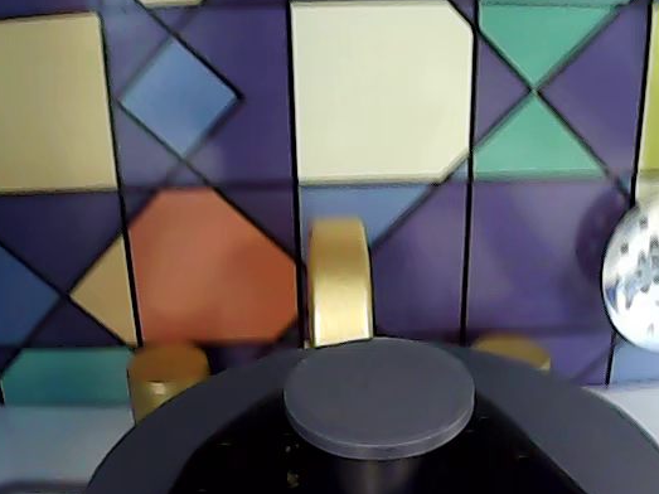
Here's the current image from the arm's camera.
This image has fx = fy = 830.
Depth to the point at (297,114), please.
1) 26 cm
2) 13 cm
1

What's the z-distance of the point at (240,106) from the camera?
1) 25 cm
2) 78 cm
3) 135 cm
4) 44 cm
1

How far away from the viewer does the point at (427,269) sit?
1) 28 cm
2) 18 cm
1

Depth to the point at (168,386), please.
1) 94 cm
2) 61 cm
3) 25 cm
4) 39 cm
3

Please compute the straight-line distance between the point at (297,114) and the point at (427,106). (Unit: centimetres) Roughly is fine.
4 cm

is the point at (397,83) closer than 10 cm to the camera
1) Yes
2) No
2

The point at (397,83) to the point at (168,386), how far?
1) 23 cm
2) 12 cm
2

